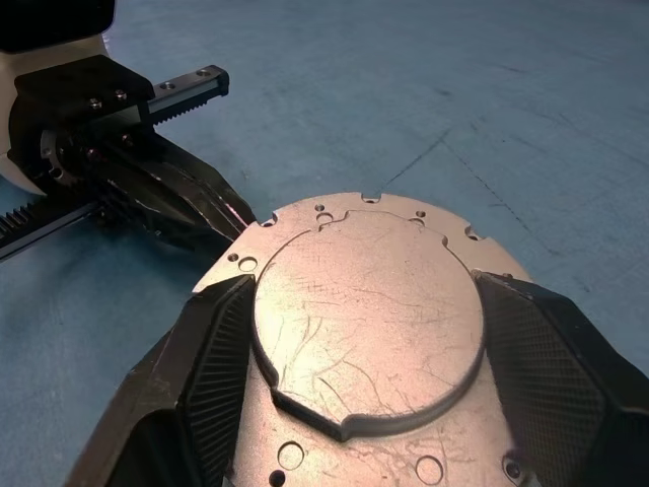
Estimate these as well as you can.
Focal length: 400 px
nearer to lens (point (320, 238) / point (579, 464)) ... Point (579, 464)
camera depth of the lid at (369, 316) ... 9.4 cm
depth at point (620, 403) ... 5.7 cm
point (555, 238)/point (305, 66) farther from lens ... Point (305, 66)
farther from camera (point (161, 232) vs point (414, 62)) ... Point (414, 62)
